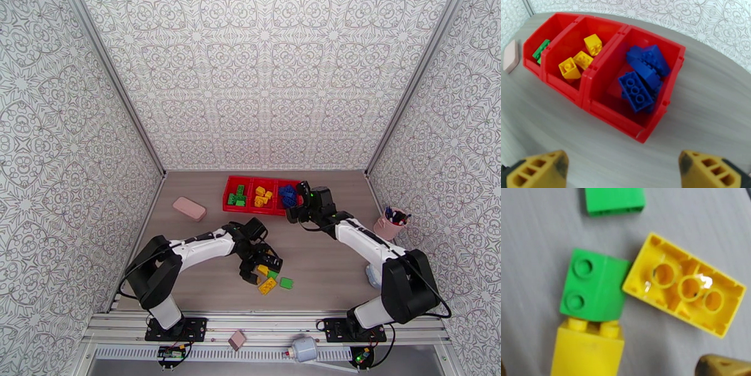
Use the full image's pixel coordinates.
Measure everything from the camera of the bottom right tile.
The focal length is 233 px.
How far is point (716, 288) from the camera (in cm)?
11.1
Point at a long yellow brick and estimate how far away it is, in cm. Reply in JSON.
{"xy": [684, 284], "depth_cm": 11.5}
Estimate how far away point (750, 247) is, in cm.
12.5
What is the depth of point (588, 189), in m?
0.12
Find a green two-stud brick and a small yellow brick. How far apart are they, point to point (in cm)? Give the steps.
Green two-stud brick: pixel (593, 286), depth ≈ 10.3 cm
Small yellow brick: pixel (587, 365), depth ≈ 10.1 cm
Difference in the image plane ≈ 3.8 cm
Depth difference = 10.3 - 10.1 = 0.2 cm
Distance = sqrt(difference in the image plane^2 + depth difference^2) = sqrt(3.8^2 + 0.2^2) = 3.8 cm
